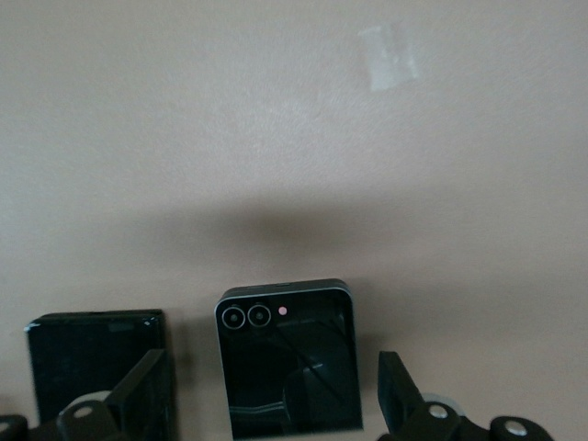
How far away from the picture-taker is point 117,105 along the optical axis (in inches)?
7.08

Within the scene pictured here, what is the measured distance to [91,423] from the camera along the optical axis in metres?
0.10

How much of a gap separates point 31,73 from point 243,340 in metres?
0.17

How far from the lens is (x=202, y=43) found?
0.18m

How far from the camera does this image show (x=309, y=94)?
0.589 ft

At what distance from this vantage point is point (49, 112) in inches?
7.09

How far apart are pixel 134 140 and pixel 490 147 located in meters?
0.18

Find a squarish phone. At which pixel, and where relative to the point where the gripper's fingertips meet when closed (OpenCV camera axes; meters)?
(286, 362), offset (0.005, 0.009, 0.018)

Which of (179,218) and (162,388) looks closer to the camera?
(162,388)

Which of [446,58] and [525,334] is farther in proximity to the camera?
[525,334]

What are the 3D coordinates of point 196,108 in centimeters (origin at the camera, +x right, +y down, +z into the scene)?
(-5.1, -5.9, 18.0)

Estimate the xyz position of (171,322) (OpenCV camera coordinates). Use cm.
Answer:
(-7.0, 5.5, 19.7)

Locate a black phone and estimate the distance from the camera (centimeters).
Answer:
[93, 367], 18.8 centimeters

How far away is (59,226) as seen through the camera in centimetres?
18.9

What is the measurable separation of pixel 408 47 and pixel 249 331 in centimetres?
16.3

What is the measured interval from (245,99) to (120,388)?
137 millimetres

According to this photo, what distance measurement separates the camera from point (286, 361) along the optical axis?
0.599 ft

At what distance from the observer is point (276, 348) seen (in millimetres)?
182
